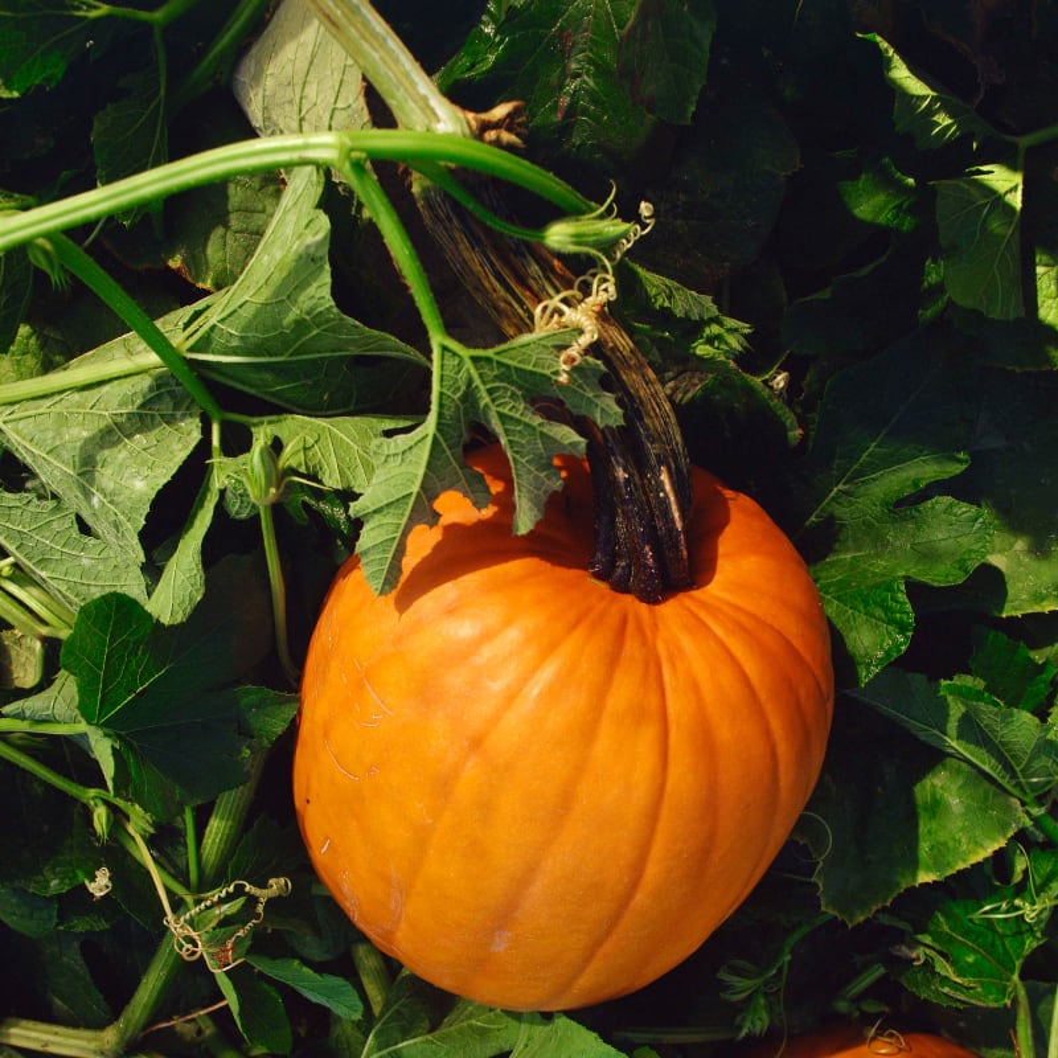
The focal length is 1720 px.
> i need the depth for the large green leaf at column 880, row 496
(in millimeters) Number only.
973
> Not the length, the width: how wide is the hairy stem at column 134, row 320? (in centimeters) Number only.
1.0
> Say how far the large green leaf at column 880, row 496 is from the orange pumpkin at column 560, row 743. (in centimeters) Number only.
27.3
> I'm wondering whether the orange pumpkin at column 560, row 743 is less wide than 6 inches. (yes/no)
no
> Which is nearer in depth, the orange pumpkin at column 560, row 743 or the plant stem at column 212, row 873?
orange pumpkin
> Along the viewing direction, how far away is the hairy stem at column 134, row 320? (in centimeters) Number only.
84.0
